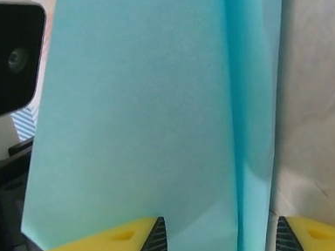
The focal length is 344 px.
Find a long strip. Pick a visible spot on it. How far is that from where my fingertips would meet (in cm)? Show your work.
Where the fingertips would meet: pixel (221, 234), depth ≈ 9.3 cm
Long strip: pixel (150, 86), depth ≈ 8.7 cm
Ahead = object depth − fingertip depth = 8.7 − 9.3 = -0.6 cm
Right of the fingertips ≈ -1.8 cm
Down from the fingertips ≈ -4.0 cm
Straight-line distance = √(ahead² + right² + down²) = √((-0.6)² + (-1.8)² + (-4.0)²) = 4.4 cm
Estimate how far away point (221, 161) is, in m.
0.097
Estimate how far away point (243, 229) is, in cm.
10.6
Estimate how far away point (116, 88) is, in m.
0.086
